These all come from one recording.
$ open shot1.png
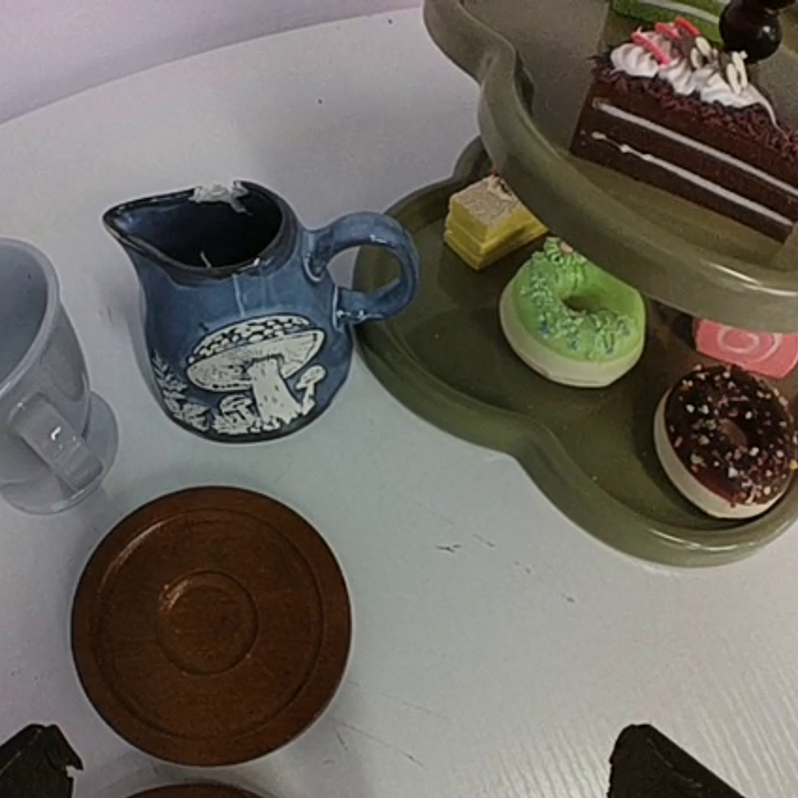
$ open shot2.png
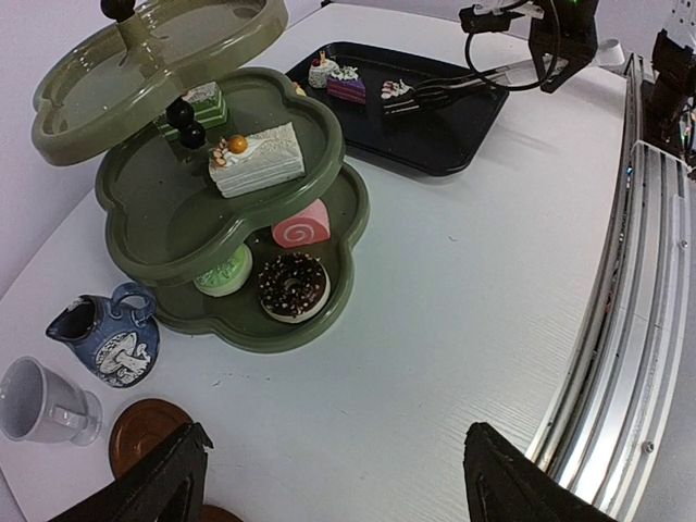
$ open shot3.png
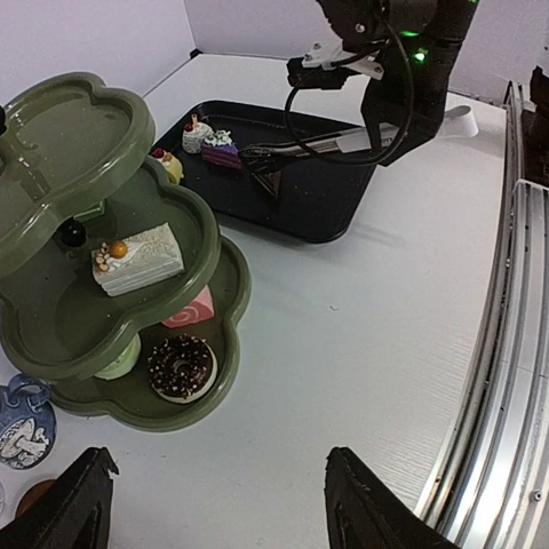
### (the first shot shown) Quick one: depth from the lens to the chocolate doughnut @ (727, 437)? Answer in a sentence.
Its depth is about 9.0 inches.

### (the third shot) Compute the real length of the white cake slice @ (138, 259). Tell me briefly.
2.7 inches, roughly.

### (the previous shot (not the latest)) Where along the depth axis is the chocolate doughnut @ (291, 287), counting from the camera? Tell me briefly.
13.3 inches or so.

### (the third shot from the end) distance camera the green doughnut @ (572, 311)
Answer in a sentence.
That's 10.3 inches.

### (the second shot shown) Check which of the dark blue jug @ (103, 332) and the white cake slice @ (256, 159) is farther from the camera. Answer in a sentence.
The dark blue jug lies farther out.

